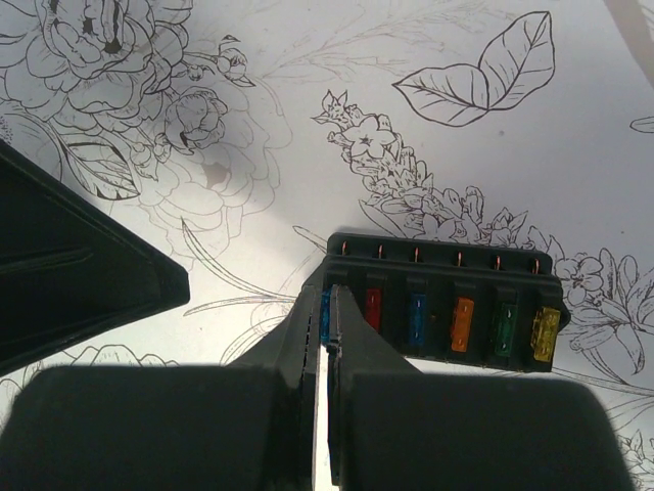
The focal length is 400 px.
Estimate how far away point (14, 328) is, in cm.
10.0
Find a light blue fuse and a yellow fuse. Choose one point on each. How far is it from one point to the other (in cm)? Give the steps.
Light blue fuse: pixel (416, 311), depth ~ 15.5 cm
Yellow fuse: pixel (546, 321), depth ~ 15.1 cm
Difference across the image ~ 4.9 cm
Depth difference = 15.5 - 15.1 = 0.4 cm
Distance = sqrt(difference across the image**2 + depth difference**2) = sqrt(4.9**2 + 0.4**2) = 4.9 cm
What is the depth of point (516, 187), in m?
0.170
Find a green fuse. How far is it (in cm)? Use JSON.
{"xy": [507, 311], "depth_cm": 15.1}
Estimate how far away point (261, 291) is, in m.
0.193
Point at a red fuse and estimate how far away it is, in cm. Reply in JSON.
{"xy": [373, 294], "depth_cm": 15.5}
